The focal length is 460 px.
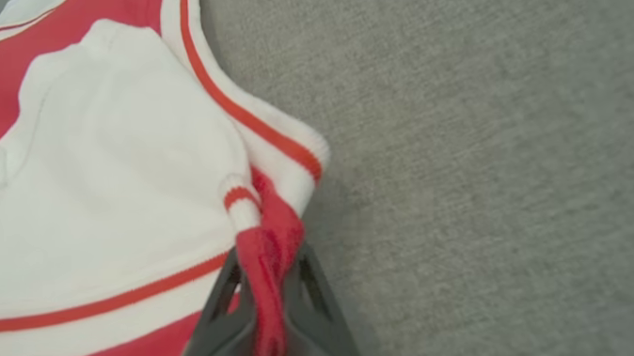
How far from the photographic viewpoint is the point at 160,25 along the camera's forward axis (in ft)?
0.567

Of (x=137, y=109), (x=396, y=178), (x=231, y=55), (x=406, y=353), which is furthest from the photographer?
(x=231, y=55)

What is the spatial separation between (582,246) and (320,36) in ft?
0.320

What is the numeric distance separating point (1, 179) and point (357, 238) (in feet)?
0.432

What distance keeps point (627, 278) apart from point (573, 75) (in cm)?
5.0

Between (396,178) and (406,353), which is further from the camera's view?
(396,178)

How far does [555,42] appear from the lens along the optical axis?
0.127 m

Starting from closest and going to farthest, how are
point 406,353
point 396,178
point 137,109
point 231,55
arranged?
1. point 406,353
2. point 396,178
3. point 137,109
4. point 231,55

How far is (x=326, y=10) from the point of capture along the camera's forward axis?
162 millimetres

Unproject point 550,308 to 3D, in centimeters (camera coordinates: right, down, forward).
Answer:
(4.5, 2.6, 9.5)

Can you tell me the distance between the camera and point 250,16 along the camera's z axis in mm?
175

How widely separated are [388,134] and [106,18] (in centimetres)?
13.1

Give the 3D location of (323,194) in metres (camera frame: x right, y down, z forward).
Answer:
(0.001, 0.005, 0.123)

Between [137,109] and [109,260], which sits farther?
[137,109]

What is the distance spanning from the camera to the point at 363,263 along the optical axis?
0.362ft

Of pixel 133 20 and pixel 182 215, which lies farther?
pixel 133 20

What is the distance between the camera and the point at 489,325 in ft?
0.317

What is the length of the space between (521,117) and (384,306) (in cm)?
5.6

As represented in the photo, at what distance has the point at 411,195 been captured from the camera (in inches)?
4.55

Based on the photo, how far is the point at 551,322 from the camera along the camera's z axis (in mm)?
94

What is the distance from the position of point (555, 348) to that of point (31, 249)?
140 millimetres

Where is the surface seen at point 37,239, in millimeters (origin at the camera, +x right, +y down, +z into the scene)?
(-88, 19, 134)

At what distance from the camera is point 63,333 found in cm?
11.0
